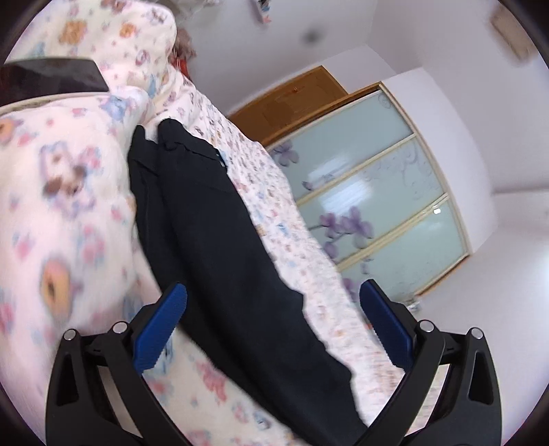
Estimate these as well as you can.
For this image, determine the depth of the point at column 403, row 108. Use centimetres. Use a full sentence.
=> From where the picture was taken, the point at column 403, row 108 is about 191.5 cm away.
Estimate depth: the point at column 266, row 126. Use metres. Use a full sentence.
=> The point at column 266, row 126 has a depth from the camera of 2.691 m.
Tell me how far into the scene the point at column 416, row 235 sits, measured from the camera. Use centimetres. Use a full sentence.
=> Looking through the camera, the point at column 416, row 235 is about 202.1 cm away.
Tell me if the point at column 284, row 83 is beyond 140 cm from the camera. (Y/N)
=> Y.
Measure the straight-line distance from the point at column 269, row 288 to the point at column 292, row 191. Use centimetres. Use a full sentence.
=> As the crow flies, the point at column 269, row 288 to the point at column 292, row 191 is 209.0 cm.
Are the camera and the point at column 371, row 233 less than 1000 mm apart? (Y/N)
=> N.
